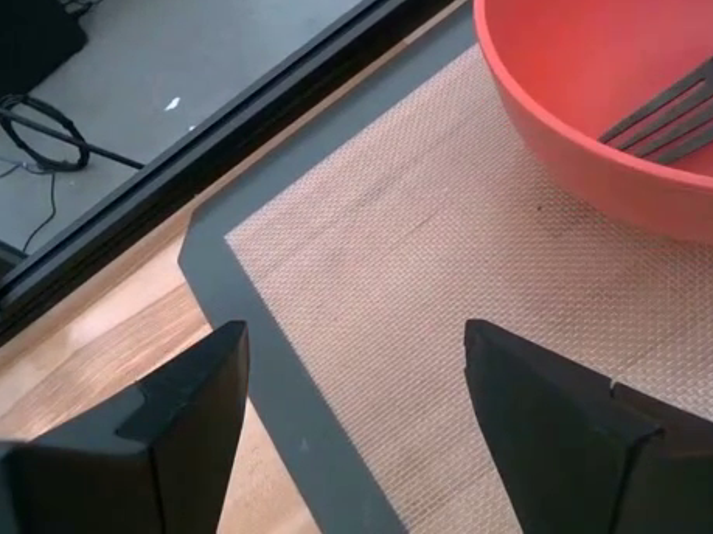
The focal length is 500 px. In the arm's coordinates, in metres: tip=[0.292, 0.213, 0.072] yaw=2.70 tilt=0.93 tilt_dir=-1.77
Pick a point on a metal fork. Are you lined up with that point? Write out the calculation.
Metal fork: at (707, 90)
Where the gripper would land if lowered vertically: (419, 427)
Offset right in the picture ≈ 0.111 m
Offset up in the picture ≈ 0.092 m
Picture right, in the arm's axes = (cos(yaw), sin(yaw)) = (cos(2.70), sin(2.70)) = (-0.904, 0.427)
Picture up, in the arm's axes = (-sin(yaw), cos(yaw)) = (-0.427, -0.904)
Move = offset right × picture right + offset up × picture up = 0.111 × (-0.904, 0.427) + 0.092 × (-0.427, -0.904) = (-0.140, -0.036) m
Target = tip + move = (0.292, 0.213) + (-0.140, -0.036) = (0.152, 0.177) m
Length of the move = √((-0.140)² + (-0.036)²) = 0.145 m
Lined up (within 0.02 m)? 0.145 ≥ 0.02, so no
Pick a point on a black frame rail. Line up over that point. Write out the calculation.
Black frame rail: at (281, 84)
Where the gripper would land if lowered vertically: (419, 427)
Offset right in the picture ≈ -0.045 m
Offset up in the picture ≈ 0.163 m
Picture right, in the arm's axes = (cos(yaw), sin(yaw)) = (cos(2.70), sin(2.70)) = (-0.904, 0.427)
Picture up, in the arm's axes = (-sin(yaw), cos(yaw)) = (-0.427, -0.904)
Move = offset right × picture right + offset up × picture up = -0.045 × (-0.904, 0.427) + 0.163 × (-0.427, -0.904) = (-0.029, -0.167) m
Target = tip + move = (0.292, 0.213) + (-0.029, -0.167) = (0.263, 0.046) m
Length of the move = √((-0.029)² + (-0.167)²) = 0.169 m
Lined up before moving (within 0.02 m)? 0.169 ≥ 0.02, so no
